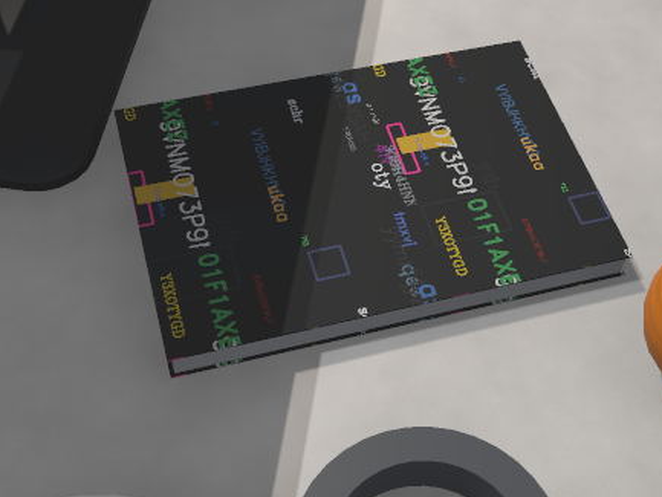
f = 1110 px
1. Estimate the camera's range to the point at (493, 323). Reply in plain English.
I'd estimate 502 millimeters.
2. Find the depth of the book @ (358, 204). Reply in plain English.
Roughly 521 millimeters.
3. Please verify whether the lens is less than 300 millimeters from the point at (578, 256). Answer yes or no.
no
